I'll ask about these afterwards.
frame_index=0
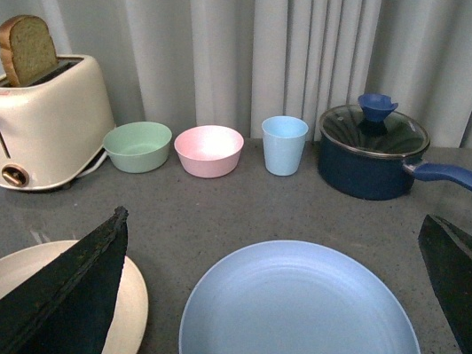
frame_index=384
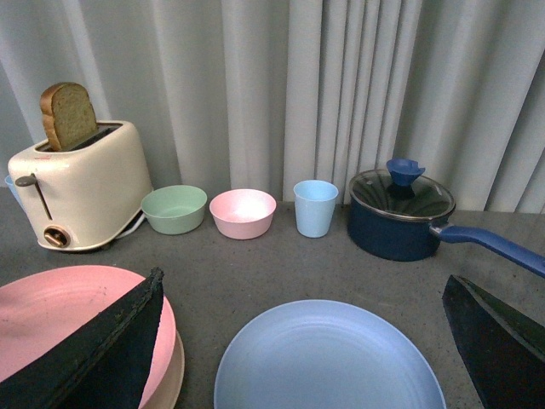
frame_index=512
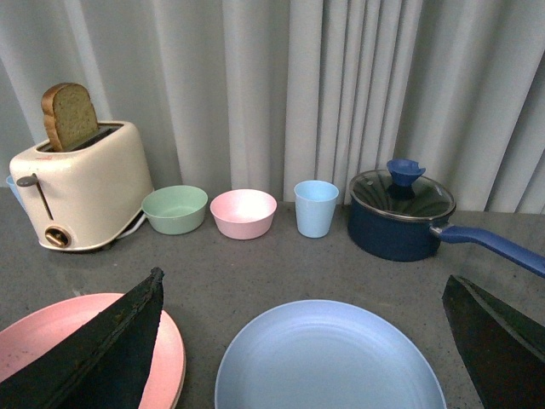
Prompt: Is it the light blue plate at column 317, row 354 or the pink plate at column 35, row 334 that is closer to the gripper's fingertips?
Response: the light blue plate

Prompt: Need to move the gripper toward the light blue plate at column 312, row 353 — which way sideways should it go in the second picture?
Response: right

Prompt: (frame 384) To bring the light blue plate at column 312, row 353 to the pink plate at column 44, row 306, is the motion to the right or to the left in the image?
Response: left

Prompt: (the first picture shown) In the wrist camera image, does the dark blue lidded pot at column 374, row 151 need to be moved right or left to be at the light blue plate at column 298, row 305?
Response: left

